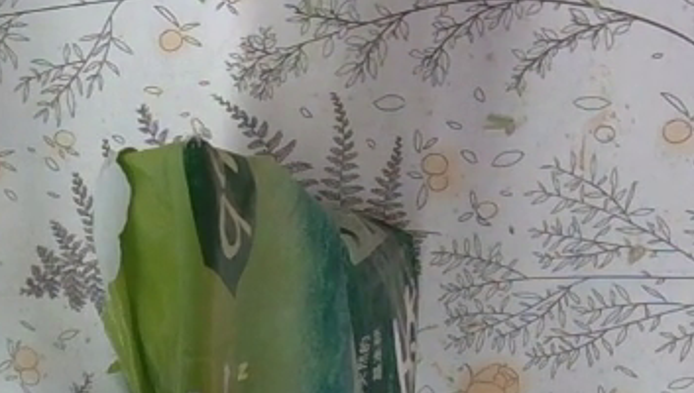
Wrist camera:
**Along the viewing direction, how far away is the spot at pixel [331, 150]?**
31.7 centimetres

**What depth would a depth sensor at the camera report for the spot at pixel [600, 350]?**
31.4 centimetres

**Could you check if the spot at pixel [457, 392] is closer to the camera than 18 centimetres? Yes or no?**
no

